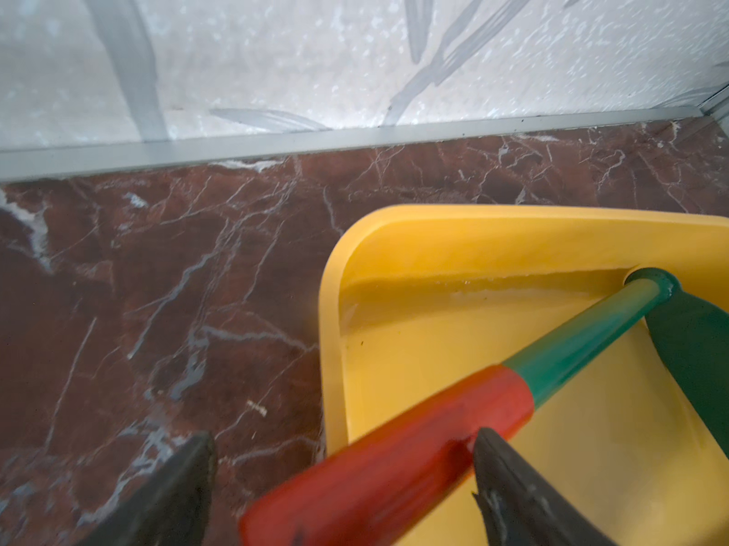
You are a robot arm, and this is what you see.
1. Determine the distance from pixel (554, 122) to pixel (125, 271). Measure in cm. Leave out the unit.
44.8
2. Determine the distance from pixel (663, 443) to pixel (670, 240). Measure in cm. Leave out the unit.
13.8
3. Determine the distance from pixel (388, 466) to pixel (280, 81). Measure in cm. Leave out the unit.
24.1
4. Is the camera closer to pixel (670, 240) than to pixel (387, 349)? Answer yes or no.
no
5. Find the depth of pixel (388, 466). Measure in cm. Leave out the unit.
8.6
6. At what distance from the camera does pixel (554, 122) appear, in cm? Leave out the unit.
37.7
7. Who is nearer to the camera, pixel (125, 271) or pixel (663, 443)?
pixel (125, 271)
